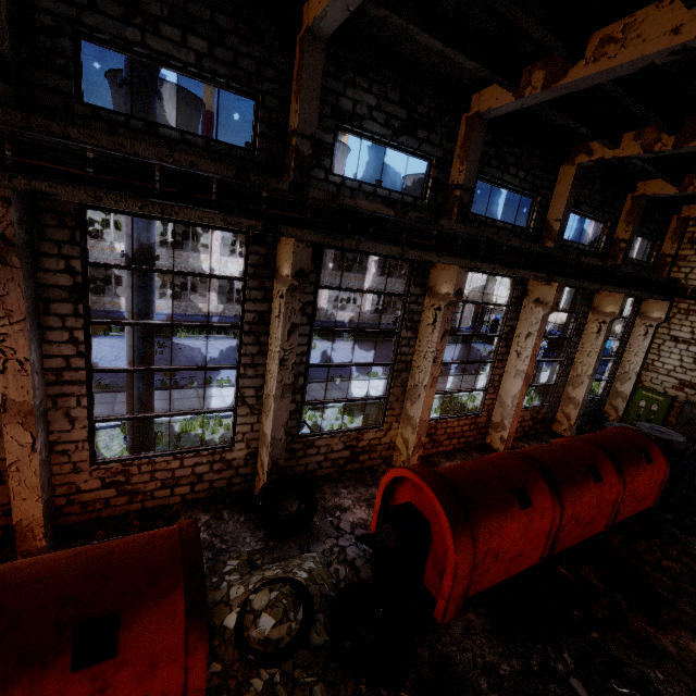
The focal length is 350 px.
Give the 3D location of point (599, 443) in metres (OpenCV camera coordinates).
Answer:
(7.34, 2.77, 10.15)

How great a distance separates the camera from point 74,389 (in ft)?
21.8

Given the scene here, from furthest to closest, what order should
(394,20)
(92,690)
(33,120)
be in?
1. (394,20)
2. (33,120)
3. (92,690)

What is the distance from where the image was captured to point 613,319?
45.5 ft

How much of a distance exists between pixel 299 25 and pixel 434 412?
14906 mm

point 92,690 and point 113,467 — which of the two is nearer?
point 92,690

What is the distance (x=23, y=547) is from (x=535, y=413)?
16299 millimetres

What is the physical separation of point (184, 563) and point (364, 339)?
86.2ft

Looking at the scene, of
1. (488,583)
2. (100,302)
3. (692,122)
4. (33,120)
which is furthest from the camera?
(100,302)

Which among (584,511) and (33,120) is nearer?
(33,120)

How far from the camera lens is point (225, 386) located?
16.4 m

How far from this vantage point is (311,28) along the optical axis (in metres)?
6.26

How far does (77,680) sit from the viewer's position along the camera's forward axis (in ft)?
11.9

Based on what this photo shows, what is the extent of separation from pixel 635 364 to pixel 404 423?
44.1 ft

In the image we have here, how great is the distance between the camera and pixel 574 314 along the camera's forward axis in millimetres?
14477

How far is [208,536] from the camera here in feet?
24.9

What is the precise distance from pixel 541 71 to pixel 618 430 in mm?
10691

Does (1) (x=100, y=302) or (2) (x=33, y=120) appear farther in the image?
(1) (x=100, y=302)

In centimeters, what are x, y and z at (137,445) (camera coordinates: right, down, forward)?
(-505, 234, 835)

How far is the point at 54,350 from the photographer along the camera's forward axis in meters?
6.32

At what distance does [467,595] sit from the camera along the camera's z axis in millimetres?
6926

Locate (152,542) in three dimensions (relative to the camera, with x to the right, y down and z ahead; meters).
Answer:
(-2.67, 2.65, 4.76)

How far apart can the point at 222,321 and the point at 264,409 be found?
17735 mm
